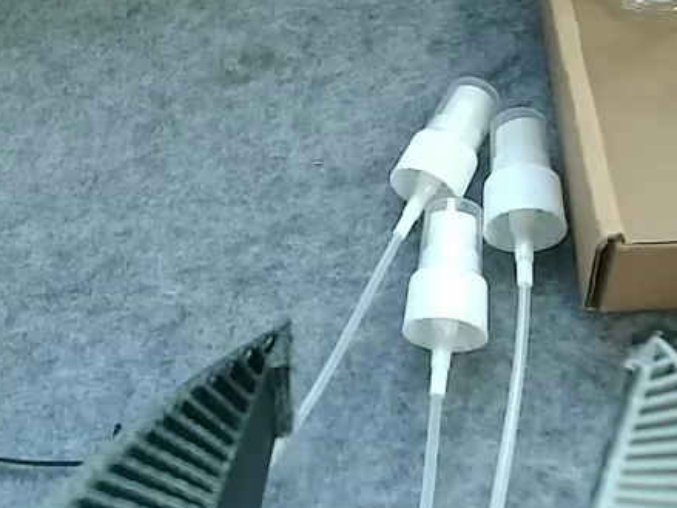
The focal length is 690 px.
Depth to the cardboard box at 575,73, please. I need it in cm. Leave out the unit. 18.3
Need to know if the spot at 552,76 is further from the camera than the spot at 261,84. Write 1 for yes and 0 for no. 0
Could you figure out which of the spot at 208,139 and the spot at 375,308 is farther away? spot at 208,139
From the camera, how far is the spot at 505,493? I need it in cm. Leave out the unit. 18.0
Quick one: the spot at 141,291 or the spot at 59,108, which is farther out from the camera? spot at 59,108
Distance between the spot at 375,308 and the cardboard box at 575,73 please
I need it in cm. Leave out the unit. 8.6
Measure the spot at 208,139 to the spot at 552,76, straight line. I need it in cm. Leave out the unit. 12.2
